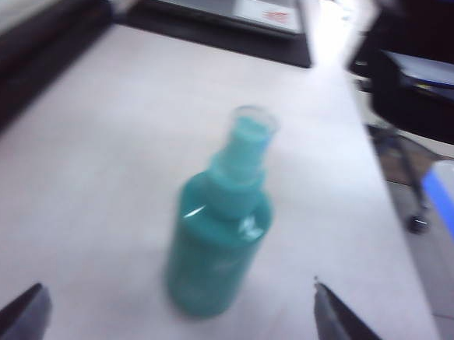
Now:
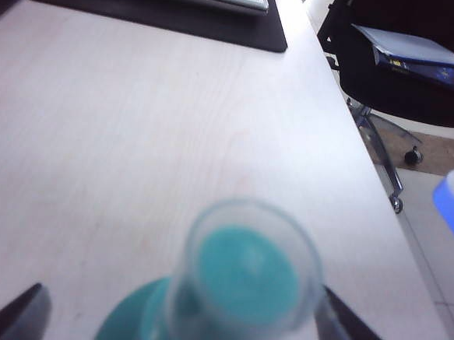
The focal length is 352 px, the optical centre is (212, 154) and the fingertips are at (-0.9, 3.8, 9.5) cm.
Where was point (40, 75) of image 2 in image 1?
[132, 75]
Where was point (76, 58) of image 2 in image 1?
[156, 66]
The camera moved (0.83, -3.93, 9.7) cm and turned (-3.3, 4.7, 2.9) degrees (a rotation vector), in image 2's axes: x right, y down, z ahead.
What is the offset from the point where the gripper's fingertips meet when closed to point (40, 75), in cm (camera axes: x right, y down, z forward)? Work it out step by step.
In image 1: (132, 75)
Lens distortion: small
Without the rotation = (132, 75) rotated by (3.3, -4.7, -2.9) degrees = (95, 56)
Disparity in x = 95 - 40 = 55 px
Pixels from centre = 95 - 212 = -117 px
Depth = (focal length * move right - pixels from centre * move ahead) / disparity = (352 * 0.83 - (-117) * 9.7) / 55 = (292.16 - (-1134.9)) / 55 = 1427.06 / 55 = 25.9 cm
Right of the camera = (x - centre x) * depth / focal length = (40 - 212) * 25.9 / 352 = -12.7 cm
Down from the camera = (y - centre y) * depth / focal length = (75 - 154) * 25.9 / 352 = -5.8 cm
From the fingertips = (right, down, depth) - fingertips = (-12.7, -5.8, 25.9) - (-0.9, 3.8, 9.5) = (-11.8, -9.6, 16.4) cm
Between the fingers? no
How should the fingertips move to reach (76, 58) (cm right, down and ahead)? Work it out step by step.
In image 1: (156, 66)
Lens distortion: small
Without the rotation = (156, 66) rotated by (3.3, -4.7, -2.9) degrees = (120, 46)
Disparity in x = 120 - 76 = 44 px
Pixels from centre = 120 - 212 = -92 px
Depth = (focal length * move right - pixels from centre * move ahead) / disparity = (352 * 0.83 - (-92) * 9.7) / 44 = (292.16 - (-892.4)) / 44 = 1184.56 / 44 = 26.9 cm
Right of the camera = (x - centre x) * depth / focal length = (76 - 212) * 26.9 / 352 = -10.4 cm
Down from the camera = (y - centre y) * depth / focal length = (58 - 154) * 26.9 / 352 = -7.3 cm
From the fingertips = (right, down, depth) - fingertips = (-10.4, -7.3, 26.9) - (-0.9, 3.8, 9.5) = (-9.5, -11.1, 17.4) cm
Between the fingers? no
